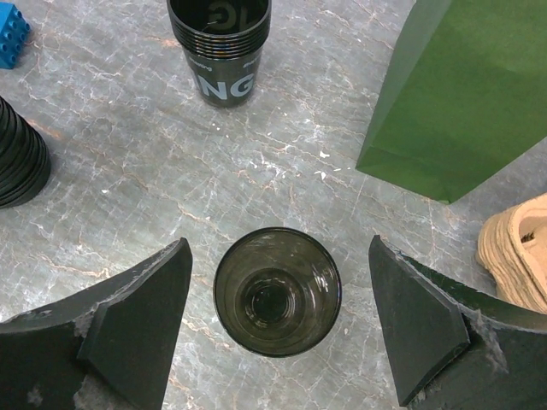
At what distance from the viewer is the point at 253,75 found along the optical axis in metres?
0.373

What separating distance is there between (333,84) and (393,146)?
0.141 meters

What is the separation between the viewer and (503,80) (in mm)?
235

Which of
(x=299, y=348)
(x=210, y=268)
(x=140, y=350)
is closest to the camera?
(x=140, y=350)

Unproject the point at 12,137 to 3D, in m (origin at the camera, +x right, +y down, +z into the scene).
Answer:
(-0.215, -0.055, 0.308)

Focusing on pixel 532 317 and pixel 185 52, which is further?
pixel 185 52

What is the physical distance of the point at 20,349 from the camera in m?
0.054

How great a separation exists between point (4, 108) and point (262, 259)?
24.8cm

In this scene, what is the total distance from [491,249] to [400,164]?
0.368 ft

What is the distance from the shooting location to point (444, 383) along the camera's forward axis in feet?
0.264

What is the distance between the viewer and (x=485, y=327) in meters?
0.064

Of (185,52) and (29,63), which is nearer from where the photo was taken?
(185,52)

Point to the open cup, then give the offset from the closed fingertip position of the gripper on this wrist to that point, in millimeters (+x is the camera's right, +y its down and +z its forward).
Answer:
[277, 290], offset (1, 62, 192)

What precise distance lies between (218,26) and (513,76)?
0.279m

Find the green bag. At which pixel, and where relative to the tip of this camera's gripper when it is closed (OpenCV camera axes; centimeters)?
(513,85), offset (15.4, -9.5, 8.6)

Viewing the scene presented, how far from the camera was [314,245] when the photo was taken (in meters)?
0.266

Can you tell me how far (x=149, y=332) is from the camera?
103mm

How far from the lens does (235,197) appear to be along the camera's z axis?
376 mm

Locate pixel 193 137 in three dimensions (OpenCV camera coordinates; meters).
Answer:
(-0.085, -0.073, 0.398)
